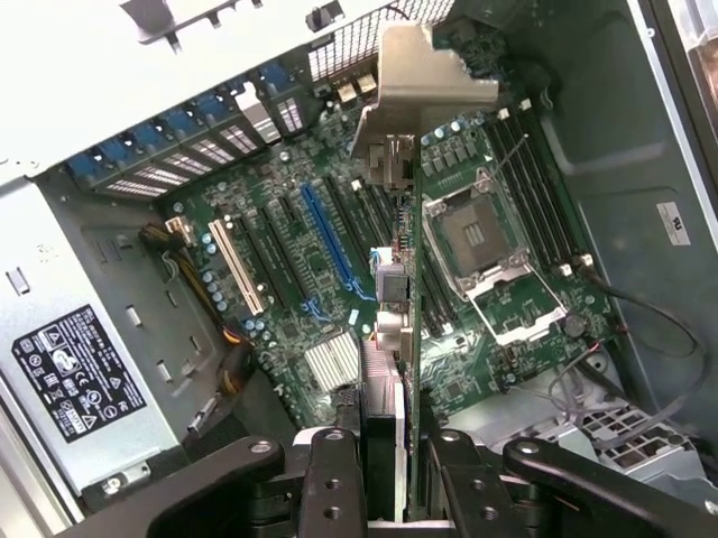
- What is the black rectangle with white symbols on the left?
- A warning label
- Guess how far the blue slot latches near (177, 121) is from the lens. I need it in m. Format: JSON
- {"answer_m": 0.254}
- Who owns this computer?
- The photo can't tell who owns it.
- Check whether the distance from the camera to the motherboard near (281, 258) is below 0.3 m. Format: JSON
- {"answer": false}
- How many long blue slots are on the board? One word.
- One
